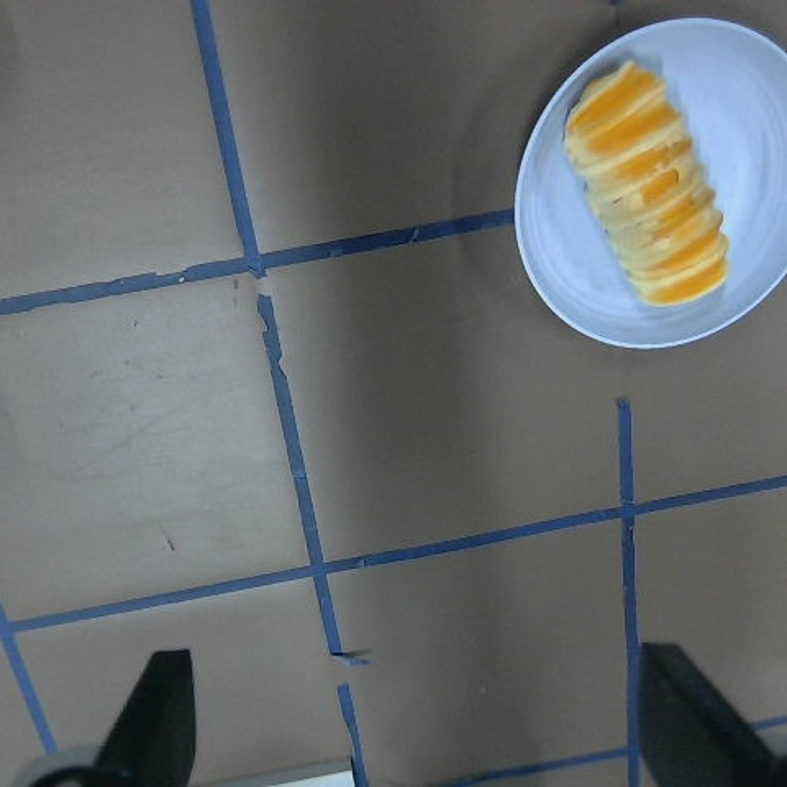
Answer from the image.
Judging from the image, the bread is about 14.8 centimetres long.
